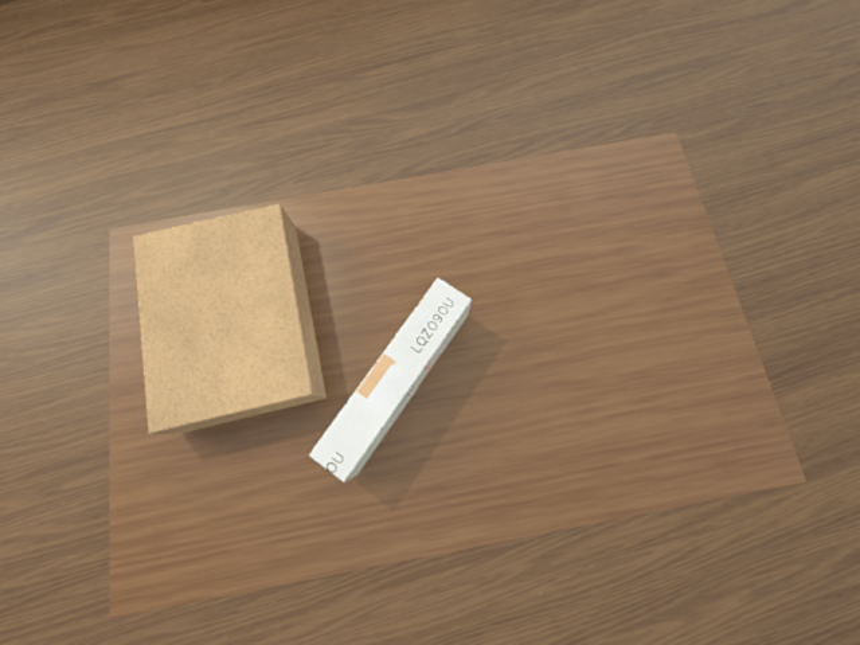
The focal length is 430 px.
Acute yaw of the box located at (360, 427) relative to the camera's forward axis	38°
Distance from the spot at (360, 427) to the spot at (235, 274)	0.151 metres
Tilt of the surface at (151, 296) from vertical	90°
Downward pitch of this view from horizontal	76°
